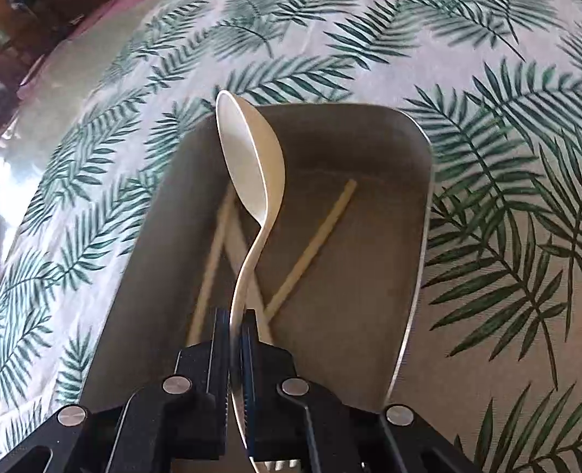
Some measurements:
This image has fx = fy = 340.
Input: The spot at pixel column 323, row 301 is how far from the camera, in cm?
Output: 15.9 cm
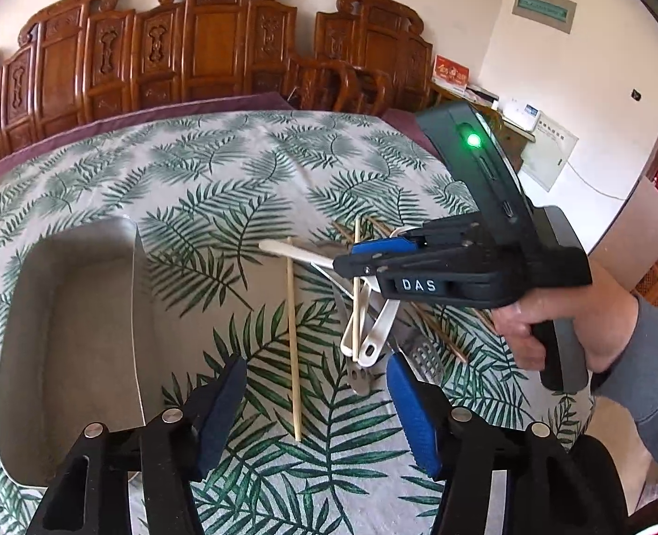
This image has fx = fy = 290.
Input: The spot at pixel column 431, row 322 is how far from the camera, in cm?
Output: 25.4 cm
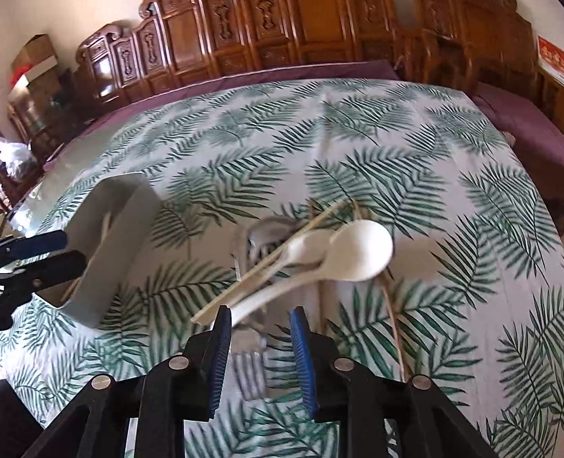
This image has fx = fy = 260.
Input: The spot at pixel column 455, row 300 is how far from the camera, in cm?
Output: 18.7 cm
